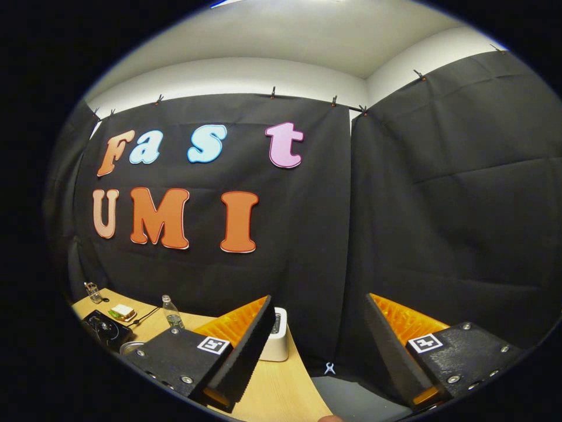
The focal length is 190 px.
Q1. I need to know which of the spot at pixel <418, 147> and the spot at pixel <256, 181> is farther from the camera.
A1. the spot at pixel <256, 181>

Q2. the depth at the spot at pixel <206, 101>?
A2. 87.0 cm

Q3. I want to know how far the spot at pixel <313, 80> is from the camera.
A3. 179.1 cm

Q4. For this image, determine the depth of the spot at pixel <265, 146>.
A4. 82.6 cm

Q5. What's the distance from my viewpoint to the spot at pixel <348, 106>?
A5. 93.3 cm

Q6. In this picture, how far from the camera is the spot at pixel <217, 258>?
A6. 76.5 cm

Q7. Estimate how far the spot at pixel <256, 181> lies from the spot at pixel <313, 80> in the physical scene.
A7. 201.8 cm

